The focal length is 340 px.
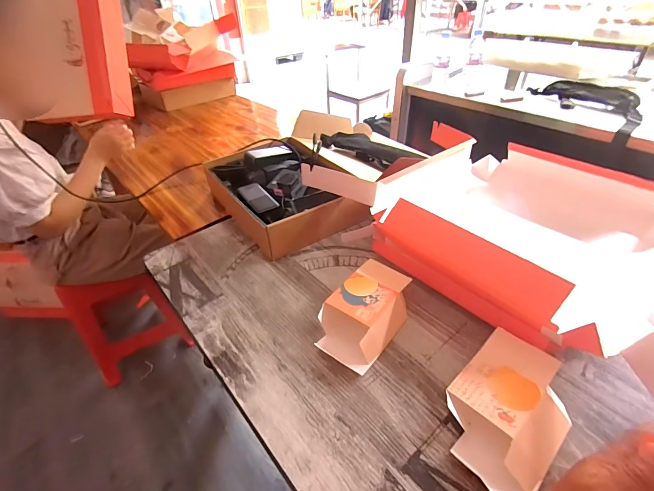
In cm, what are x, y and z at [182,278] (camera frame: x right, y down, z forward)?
(-28.2, 6.4, 66.2)

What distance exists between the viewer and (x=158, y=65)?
1.257m

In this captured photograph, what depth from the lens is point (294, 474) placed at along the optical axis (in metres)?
0.392

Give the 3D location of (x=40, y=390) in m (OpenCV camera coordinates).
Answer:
(-1.108, 0.558, 1.312)

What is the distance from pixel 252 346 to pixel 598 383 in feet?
1.625

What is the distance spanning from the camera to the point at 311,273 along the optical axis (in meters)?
0.654

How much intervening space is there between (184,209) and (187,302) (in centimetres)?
33.2

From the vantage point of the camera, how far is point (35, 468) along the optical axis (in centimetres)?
105.7

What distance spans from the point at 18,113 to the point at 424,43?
2297 millimetres

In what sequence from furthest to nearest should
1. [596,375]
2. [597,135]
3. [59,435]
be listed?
1. [59,435]
2. [597,135]
3. [596,375]

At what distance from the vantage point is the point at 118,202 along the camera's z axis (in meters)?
1.211

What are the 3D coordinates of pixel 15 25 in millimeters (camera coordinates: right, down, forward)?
(-935, -660, 1019)

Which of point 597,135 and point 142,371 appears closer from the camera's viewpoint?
point 597,135

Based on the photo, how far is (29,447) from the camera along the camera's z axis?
3.644 feet

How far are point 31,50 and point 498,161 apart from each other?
57.63 inches

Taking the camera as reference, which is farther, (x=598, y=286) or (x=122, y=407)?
(x=122, y=407)

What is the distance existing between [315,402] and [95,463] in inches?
41.82

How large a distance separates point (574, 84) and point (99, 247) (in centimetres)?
164.9

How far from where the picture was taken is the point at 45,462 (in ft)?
3.515

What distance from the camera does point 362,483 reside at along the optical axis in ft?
1.260

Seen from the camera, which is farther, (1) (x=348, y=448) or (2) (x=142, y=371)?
(2) (x=142, y=371)

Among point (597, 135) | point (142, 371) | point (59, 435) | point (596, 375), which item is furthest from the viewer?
point (142, 371)

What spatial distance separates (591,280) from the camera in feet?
2.170
